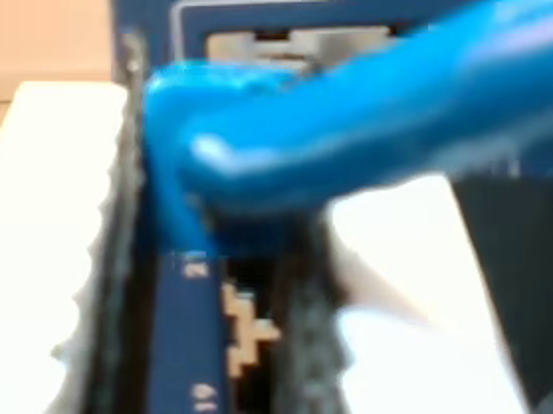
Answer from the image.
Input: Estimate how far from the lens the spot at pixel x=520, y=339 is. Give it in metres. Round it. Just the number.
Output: 0.08
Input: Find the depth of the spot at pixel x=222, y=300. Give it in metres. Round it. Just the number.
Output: 0.12
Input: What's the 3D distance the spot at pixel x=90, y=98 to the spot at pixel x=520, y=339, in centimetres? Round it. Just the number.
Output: 5
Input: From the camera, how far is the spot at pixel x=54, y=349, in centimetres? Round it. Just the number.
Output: 7
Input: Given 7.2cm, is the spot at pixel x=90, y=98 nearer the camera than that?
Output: No.
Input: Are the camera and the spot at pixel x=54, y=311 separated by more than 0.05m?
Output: Yes.
